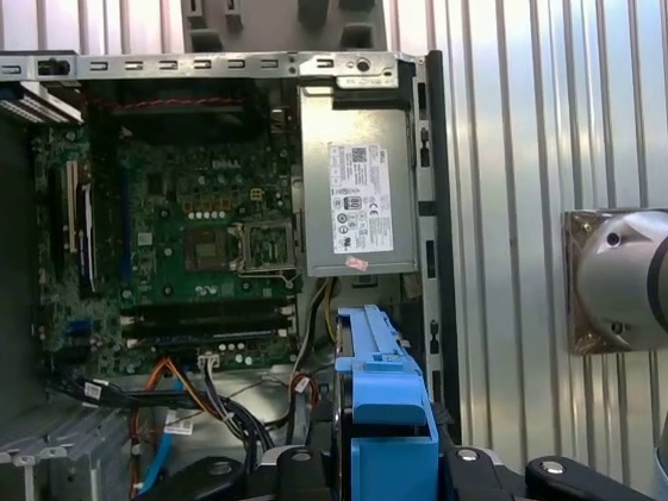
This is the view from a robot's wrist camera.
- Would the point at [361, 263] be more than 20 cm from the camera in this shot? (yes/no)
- Yes
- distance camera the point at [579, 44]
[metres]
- Roughly 0.518 m.
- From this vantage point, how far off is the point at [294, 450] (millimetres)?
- Close to 119 mm.
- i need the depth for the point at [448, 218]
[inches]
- It's 12.9 in away.
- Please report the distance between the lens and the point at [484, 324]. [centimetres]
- Depth: 51.0 cm.
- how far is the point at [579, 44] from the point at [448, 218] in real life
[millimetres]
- Approximately 345 mm.
